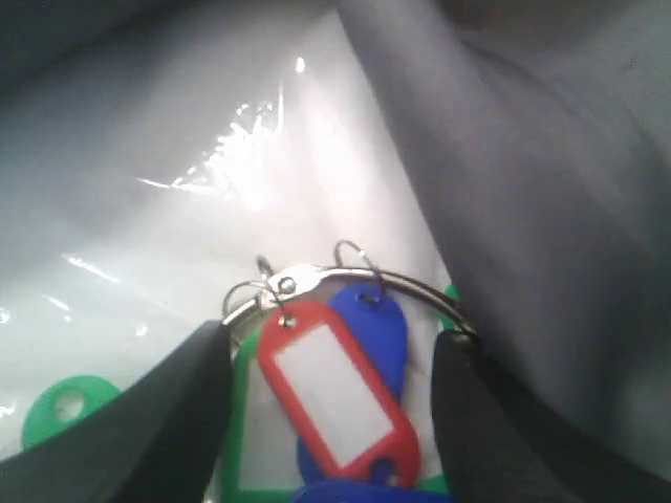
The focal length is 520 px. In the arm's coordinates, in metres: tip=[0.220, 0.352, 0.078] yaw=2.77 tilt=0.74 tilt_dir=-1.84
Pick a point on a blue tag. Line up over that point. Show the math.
Blue tag: pixel (377, 330)
Spot straight below the gripper: (331, 366)
Error right in the image ≈ 0.011 m
Error up in the image ≈ 0.008 m
Image right, in the arm's axes = (cos(yaw), sin(yaw)) = (cos(2.77), sin(2.77)) = (-0.932, 0.363)
Image up, in the arm's axes = (-sin(yaw), cos(yaw)) = (-0.363, -0.932)
Move = error right × image right + error up × image up = 0.011 × (-0.932, 0.363) + 0.008 × (-0.363, -0.932) = (-0.013, -0.003) m
Target = tip + move = (0.220, 0.352) + (-0.013, -0.003) = (0.207, 0.349) m
Distance to move = √((-0.013)² + (-0.003)²) = 0.013 m
Lined up before the move (within 0.02 m)? 0.013 < 0.02, so yes
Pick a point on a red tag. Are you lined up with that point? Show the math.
Red tag: pixel (330, 393)
Spot straight below the gripper: (331, 366)
Error right in the image ≈ 0.000 m
Error up in the image ≈ -0.005 m
Image right, in the arm's axes = (cos(yaw), sin(yaw)) = (cos(2.77), sin(2.77)) = (-0.932, 0.363)
Image up, in the arm's axes = (-sin(yaw), cos(yaw)) = (-0.363, -0.932)
Move = error right × image right + error up × image up = 0.000 × (-0.932, 0.363) + (-0.005) × (-0.363, -0.932) = (0.002, 0.005) m
Target = tip + move = (0.220, 0.352) + (0.002, 0.005) = (0.222, 0.357) m
Distance to move = √(0.002² + 0.005²) = 0.005 m
Lined up (within 0.02 m)? 0.005 < 0.02, so yes
